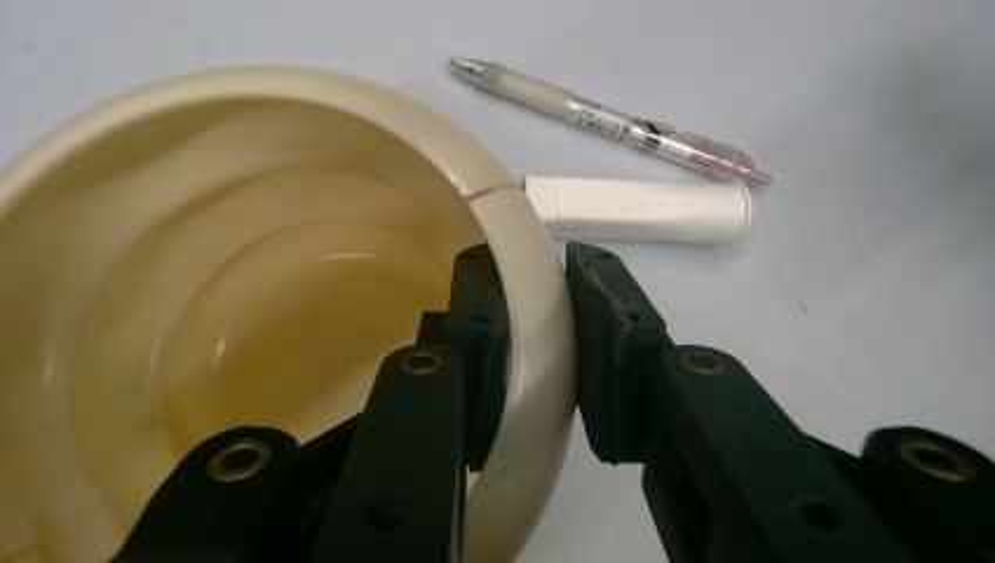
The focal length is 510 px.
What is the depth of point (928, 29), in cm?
27.0
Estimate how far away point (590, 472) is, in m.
0.190
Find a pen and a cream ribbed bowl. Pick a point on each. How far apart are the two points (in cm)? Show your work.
Pen: at (611, 120), depth: about 22.0 cm
Cream ribbed bowl: at (238, 308), depth: about 16.7 cm
Gap across the image: about 15.5 cm
Depth gap = 22.0 - 16.7 = 5.3 cm
Straight-line distance = sqrt(gap across the image^2 + depth gap^2) = sqrt(15.5^2 + 5.3^2) = 16.4 cm
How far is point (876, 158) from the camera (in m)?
0.244
